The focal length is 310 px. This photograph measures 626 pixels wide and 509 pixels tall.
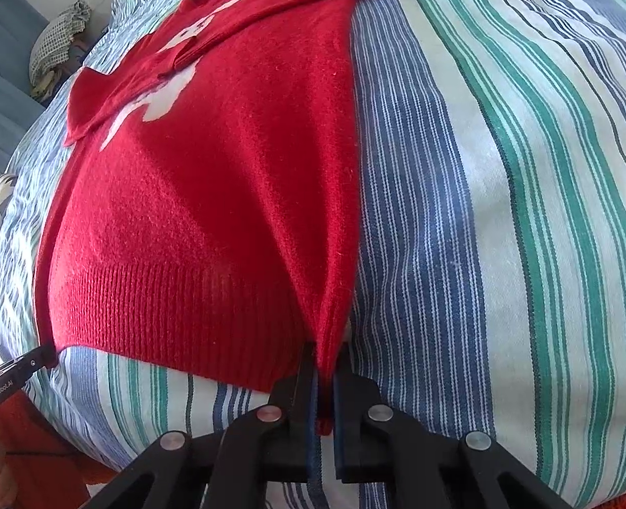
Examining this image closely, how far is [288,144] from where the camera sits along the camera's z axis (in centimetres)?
12.3

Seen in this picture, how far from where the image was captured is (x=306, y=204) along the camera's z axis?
112mm

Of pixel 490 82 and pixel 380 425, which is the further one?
pixel 490 82

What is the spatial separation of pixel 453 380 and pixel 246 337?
72mm

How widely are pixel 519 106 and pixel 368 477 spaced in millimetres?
139

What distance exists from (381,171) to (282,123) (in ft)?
0.16

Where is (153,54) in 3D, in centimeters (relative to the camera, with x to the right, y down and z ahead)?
(-19.5, -24.6, 28.5)

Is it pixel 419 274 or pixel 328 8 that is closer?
pixel 419 274

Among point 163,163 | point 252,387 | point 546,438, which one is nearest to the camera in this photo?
point 546,438

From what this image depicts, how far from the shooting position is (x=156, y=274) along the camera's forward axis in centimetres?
12.8

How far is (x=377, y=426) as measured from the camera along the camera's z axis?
0.07m

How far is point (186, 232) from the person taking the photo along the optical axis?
0.13 metres

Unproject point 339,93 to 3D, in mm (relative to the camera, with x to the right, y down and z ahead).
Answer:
(11, -70, 123)

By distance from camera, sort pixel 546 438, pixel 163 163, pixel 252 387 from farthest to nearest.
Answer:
pixel 163 163, pixel 252 387, pixel 546 438

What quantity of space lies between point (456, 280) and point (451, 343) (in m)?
0.02

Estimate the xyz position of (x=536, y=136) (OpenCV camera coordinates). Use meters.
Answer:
(0.083, -0.046, 0.089)

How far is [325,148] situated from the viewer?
0.382 ft

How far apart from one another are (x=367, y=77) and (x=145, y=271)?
0.14 m

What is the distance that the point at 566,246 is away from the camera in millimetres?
74

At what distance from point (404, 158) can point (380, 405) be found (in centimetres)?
8.5

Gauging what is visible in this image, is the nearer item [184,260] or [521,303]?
[521,303]

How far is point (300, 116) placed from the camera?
12.6cm

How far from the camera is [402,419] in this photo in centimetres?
6.9
